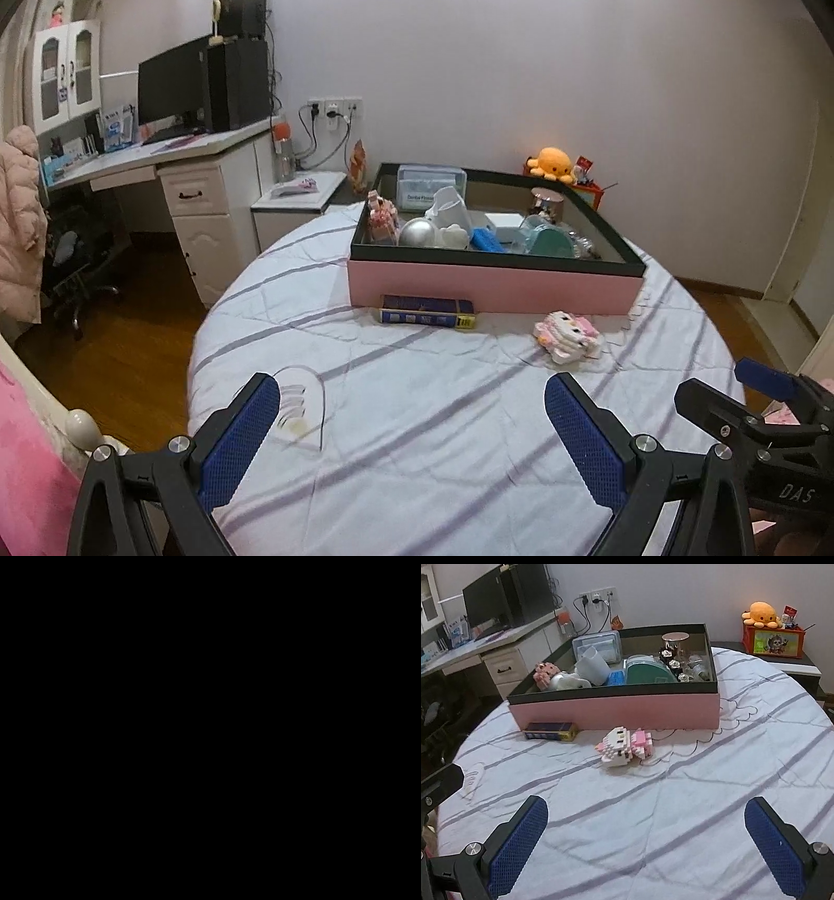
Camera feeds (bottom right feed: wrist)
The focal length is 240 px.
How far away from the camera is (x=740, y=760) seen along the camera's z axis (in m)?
0.212

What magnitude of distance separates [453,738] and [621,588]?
6.043 feet

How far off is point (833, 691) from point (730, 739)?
5.424 feet

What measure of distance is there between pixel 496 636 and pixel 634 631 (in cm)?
115.2

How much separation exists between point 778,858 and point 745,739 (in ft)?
0.605

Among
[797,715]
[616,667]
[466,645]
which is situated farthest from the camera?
[466,645]

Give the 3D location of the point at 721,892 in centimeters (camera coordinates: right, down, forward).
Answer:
(6.2, 11.0, 12.6)

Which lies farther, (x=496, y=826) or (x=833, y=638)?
(x=833, y=638)

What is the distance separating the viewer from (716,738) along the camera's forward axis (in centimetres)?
24.3

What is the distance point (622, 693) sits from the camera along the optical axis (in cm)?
25.7

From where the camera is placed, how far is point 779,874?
62mm

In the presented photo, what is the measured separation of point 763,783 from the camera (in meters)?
0.184

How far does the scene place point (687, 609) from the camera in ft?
3.974

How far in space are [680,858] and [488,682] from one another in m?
2.513

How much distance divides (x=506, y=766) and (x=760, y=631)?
1.201 meters

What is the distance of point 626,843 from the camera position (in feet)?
0.570

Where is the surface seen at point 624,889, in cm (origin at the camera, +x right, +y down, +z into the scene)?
(-0.4, 11.3, 14.3)

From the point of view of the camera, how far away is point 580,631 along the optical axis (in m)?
1.469

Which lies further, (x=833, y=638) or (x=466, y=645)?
(x=466, y=645)

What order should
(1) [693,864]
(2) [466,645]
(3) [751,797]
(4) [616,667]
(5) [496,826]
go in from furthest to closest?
1. (2) [466,645]
2. (4) [616,667]
3. (5) [496,826]
4. (3) [751,797]
5. (1) [693,864]

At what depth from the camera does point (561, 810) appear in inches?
8.30

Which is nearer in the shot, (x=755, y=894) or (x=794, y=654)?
(x=755, y=894)

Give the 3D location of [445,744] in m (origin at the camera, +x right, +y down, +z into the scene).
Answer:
(-1.604, 0.105, 1.618)
